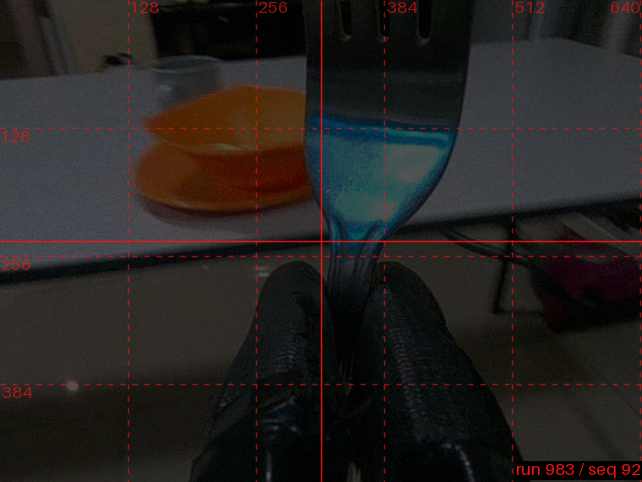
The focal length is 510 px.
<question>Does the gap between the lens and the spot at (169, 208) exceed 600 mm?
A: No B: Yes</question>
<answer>A</answer>
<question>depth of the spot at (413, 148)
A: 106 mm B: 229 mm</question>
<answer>A</answer>
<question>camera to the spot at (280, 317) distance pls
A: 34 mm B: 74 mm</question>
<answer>B</answer>
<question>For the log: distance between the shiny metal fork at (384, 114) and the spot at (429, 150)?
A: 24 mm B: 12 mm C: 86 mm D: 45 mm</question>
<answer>B</answer>
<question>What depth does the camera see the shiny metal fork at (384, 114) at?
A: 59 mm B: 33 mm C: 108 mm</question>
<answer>C</answer>
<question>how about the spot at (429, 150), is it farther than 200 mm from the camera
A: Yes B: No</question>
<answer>B</answer>
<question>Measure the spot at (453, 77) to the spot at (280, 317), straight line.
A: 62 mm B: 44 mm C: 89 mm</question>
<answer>A</answer>
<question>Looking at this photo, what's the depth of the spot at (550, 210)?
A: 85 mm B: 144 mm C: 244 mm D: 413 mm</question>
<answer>D</answer>
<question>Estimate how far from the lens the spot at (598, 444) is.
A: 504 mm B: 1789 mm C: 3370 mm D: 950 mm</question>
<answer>D</answer>
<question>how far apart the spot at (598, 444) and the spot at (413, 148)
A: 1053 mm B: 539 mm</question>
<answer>A</answer>
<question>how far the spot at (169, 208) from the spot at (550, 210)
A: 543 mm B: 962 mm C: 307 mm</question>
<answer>C</answer>
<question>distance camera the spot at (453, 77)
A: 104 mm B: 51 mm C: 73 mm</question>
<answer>A</answer>
